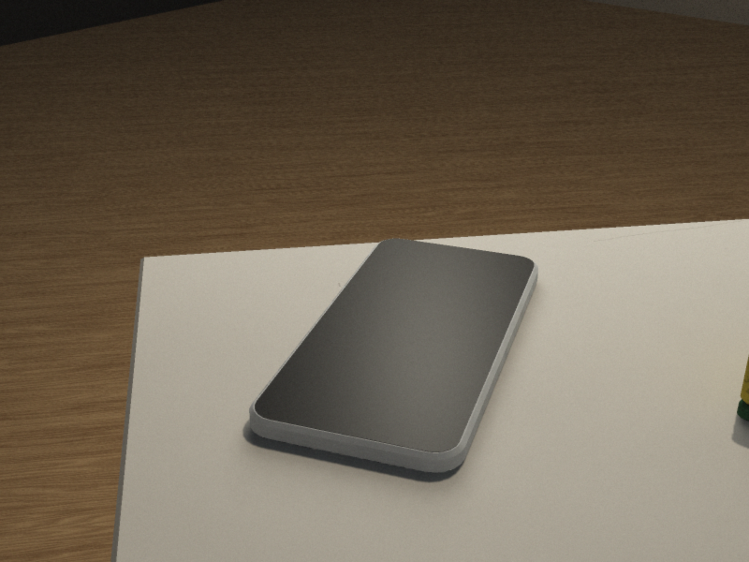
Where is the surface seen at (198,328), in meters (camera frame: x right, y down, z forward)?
(-0.072, 0.019, 0.406)

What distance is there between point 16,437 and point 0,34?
2.299 meters

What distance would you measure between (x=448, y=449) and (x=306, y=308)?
0.398ft

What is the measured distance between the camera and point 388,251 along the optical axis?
0.453 m

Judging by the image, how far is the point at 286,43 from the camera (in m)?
3.357

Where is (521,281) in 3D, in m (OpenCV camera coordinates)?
(0.063, 0.000, 0.427)

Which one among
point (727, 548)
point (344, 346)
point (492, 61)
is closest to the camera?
point (727, 548)

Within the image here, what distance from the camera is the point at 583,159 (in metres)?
2.366

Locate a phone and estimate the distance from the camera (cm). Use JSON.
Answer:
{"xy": [402, 357], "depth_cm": 37.1}

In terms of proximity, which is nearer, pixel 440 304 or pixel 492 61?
pixel 440 304

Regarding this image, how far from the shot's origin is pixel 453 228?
200.5cm

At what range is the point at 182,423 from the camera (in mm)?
347

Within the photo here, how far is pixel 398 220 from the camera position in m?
2.037

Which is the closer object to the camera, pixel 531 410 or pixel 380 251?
pixel 531 410

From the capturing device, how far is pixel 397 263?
1.450 feet

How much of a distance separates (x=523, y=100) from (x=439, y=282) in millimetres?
2449

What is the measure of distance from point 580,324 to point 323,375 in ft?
0.383

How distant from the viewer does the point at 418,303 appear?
1.343ft
